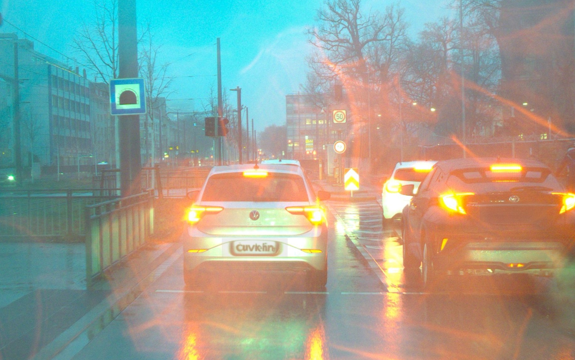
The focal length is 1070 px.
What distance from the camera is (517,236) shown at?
36.9 ft

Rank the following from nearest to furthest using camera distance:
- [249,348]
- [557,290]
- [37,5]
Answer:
[557,290] → [249,348] → [37,5]

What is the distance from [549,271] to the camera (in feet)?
36.6

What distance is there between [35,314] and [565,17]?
19.9 ft

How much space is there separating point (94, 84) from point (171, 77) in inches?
49.9

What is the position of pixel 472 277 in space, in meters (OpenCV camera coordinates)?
(1.96, 1.02, 11.35)

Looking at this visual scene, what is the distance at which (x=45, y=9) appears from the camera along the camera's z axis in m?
17.5

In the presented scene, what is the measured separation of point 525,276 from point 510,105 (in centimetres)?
179

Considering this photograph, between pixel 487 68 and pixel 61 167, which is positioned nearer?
pixel 487 68

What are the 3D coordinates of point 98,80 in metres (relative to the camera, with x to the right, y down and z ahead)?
(-3.13, -1.63, 17.78)

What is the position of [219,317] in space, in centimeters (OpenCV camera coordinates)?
(-75, 151, 1186)

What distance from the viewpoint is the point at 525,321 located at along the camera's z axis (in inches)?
440

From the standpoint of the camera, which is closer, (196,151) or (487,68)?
(487,68)

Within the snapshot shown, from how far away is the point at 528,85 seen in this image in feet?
36.9

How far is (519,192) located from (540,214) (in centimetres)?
32

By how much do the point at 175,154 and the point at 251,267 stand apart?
6.33 meters

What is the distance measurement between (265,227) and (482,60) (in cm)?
299

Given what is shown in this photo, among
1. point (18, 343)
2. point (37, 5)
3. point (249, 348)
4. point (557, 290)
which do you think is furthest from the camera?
point (37, 5)

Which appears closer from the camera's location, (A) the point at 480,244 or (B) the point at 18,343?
(B) the point at 18,343

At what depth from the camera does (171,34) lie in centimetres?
1784

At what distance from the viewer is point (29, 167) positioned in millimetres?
17623

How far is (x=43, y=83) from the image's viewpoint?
17.7 meters

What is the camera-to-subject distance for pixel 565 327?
438 inches
